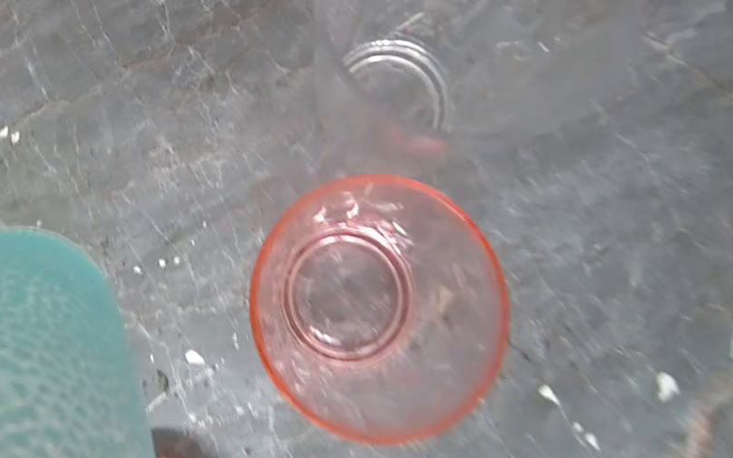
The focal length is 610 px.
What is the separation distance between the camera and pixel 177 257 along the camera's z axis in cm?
29.6

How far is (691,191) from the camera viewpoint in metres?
0.333

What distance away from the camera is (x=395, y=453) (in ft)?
1.008

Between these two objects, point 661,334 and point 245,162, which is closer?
point 245,162

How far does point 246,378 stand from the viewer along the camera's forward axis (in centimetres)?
29.9

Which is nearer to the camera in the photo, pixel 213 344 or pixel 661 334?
pixel 213 344

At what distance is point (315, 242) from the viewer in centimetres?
30.4

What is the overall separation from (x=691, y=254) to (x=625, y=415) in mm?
73

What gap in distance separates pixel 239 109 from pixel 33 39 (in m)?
0.121

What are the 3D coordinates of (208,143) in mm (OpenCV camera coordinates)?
(-81, -41, 302)

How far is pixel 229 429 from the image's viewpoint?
0.296m

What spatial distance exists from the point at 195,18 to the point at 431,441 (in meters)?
0.226

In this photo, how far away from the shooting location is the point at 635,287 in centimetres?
32.7

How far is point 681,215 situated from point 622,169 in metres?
0.030

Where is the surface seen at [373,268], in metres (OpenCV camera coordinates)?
(0.000, 0.018, 0.309)

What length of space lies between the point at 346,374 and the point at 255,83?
142 mm

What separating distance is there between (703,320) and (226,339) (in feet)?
0.690

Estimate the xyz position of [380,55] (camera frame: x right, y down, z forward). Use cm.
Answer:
(0.4, -8.1, 31.8)

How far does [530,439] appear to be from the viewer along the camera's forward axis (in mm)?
316

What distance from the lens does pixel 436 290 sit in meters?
0.310

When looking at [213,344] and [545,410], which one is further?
[545,410]
